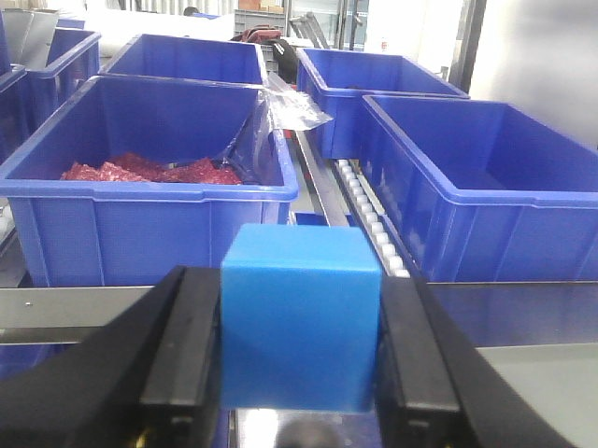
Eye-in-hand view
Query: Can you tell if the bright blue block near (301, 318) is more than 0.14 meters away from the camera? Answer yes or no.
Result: No
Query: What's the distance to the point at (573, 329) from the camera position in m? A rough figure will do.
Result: 0.55 meters
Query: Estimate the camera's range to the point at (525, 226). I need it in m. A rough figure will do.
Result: 0.65 meters
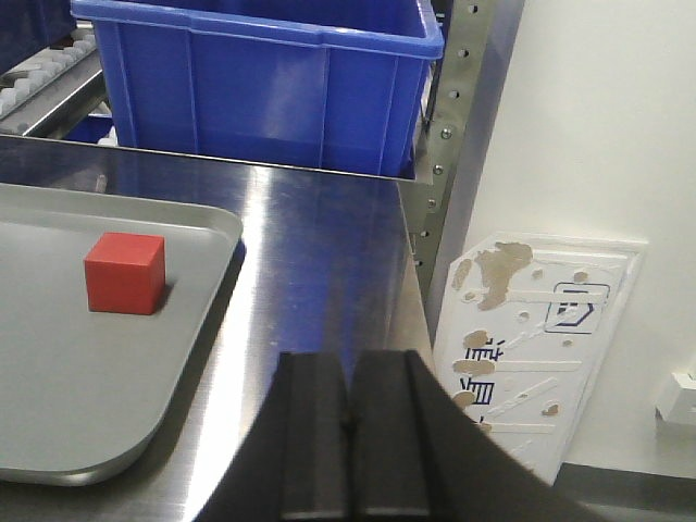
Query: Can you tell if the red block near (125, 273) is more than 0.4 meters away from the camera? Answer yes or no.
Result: No
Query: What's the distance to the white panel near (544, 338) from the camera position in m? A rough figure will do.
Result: 0.93 meters
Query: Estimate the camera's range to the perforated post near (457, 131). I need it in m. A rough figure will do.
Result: 0.70 meters
